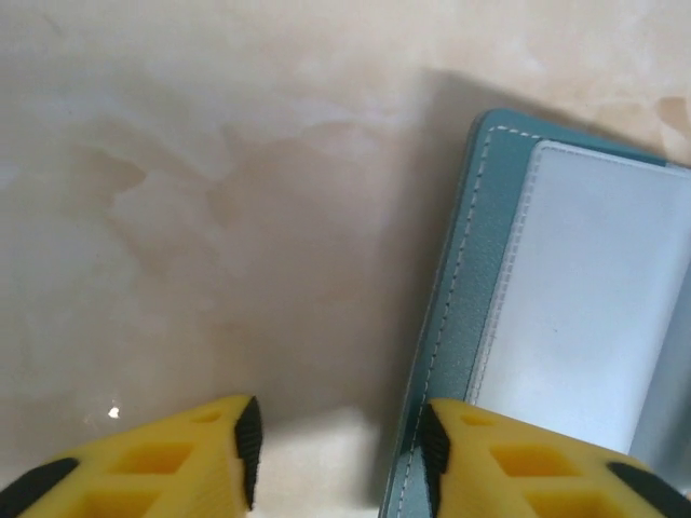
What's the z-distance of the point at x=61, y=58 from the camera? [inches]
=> 2.8 in
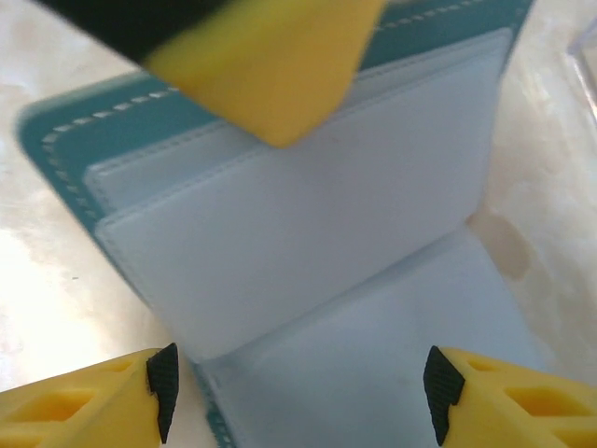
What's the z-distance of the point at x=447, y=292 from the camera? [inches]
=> 5.1 in
